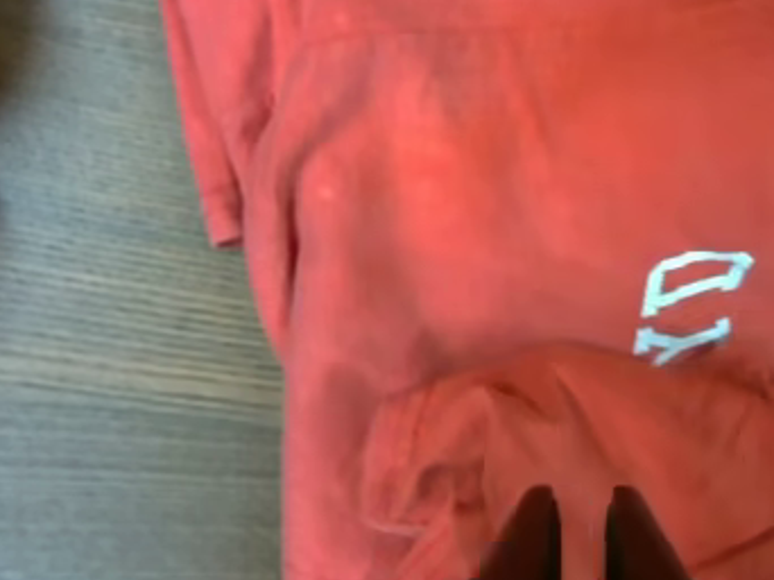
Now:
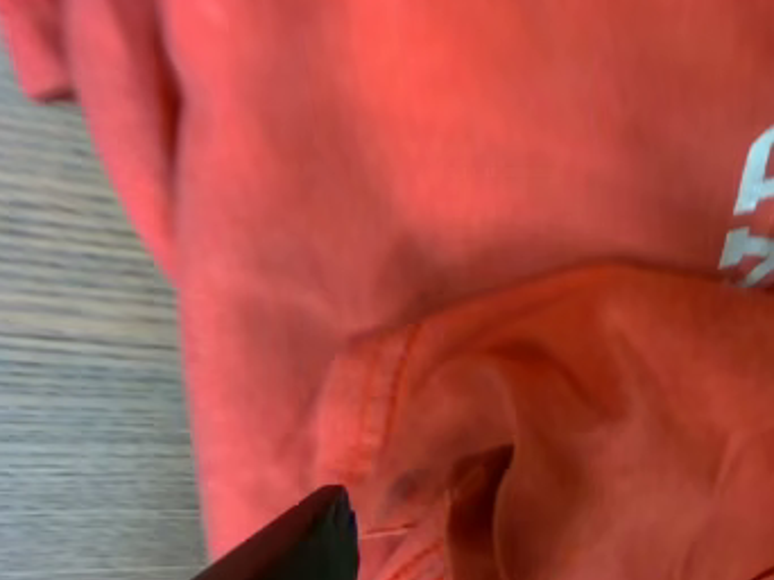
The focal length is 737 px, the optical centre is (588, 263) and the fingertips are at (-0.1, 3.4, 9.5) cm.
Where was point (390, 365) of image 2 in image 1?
[415, 411]
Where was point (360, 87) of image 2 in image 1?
[403, 235]
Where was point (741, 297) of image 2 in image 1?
[647, 370]
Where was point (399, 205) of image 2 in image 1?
[423, 309]
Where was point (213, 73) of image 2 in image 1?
[323, 228]
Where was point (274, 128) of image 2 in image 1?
[355, 259]
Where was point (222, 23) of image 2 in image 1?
[332, 200]
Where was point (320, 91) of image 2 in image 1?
[382, 238]
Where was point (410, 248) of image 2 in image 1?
[429, 338]
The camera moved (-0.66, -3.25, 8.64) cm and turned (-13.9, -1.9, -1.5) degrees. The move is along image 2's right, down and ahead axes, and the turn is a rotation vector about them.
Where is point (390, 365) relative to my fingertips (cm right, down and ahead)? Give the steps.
In image 1: (415, 411)
Lens distortion: small
With the camera's turn undone = (415, 411) rotated by (13.9, 1.9, 1.5) degrees = (442, 226)
Disparity in y = 226 - 365 = -139 px
Pixels from centre = 226 - 263 = -37 px
Depth = (focal length · move down - pixels from centre · move ahead) / disparity = (737 · (-3.25) - (-37) · 8.64) / (-139) = (-2395.25 - (-319.68)) / (-139) = -2075.57 / (-139) = 14.9 cm
Right of the camera = (x - centre x) · depth / focal length = (390 - 588) · 14.9 / 737 = -4.0 cm
Down from the camera = (y - centre y) · depth / focal length = (365 - 263) · 14.9 / 737 = 2.1 cm
From the fingertips = (right, down, depth) - fingertips = (-4.0, 2.1, 14.9) - (-0.1, 3.4, 9.5) = (-3.9, -1.3, 5.4) cm
If I closed now, would that point be between the fingertips? no
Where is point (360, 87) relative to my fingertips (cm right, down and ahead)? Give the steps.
In image 1: (403, 235)
Lens distortion: small
With the camera's turn undone = (403, 235) rotated by (13.9, 1.9, 1.5) degrees = (425, 47)
Disparity in x = 425 - 360 = 65 px
Pixels from centre = 425 - 588 = -163 px
Depth = (focal length · move right - pixels from centre · move ahead) / disparity = (737 · (-0.66) - (-163) · 8.64) / 65 = (-486.42 - (-1408.32)) / 65 = 921.9 / 65 = 14.2 cm
Right of the camera = (x - centre x) · depth / focal length = (360 - 588) · 14.2 / 737 = -4.4 cm
Down from the camera = (y - centre y) · depth / focal length = (87 - 263) · 14.2 / 737 = -3.4 cm
From the fingertips = (right, down, depth) - fingertips = (-4.4, -3.4, 14.2) - (-0.1, 3.4, 9.5) = (-4.3, -6.8, 4.7) cm
If I closed now, would that point be between the fingertips? no
